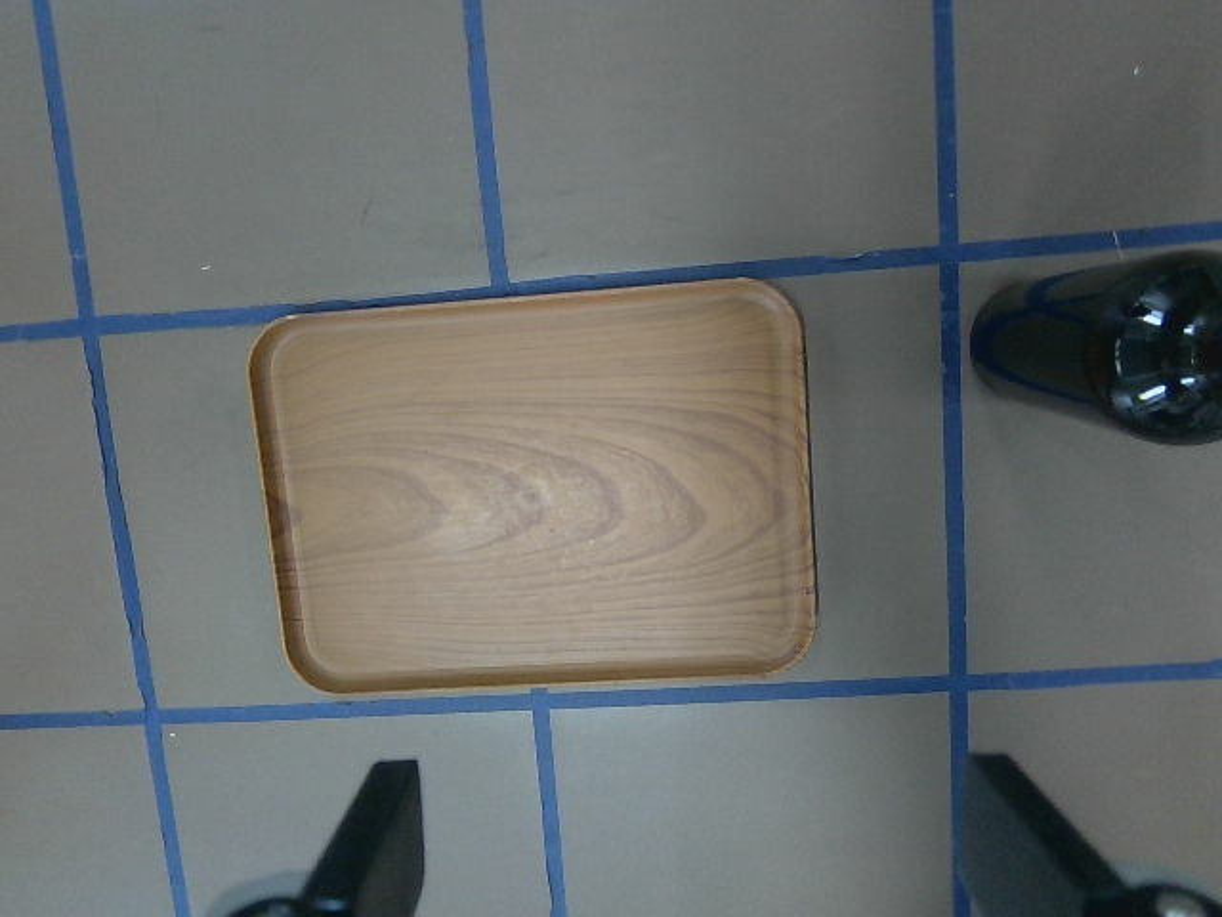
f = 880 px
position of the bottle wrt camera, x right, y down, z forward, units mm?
[186, -42, 321]

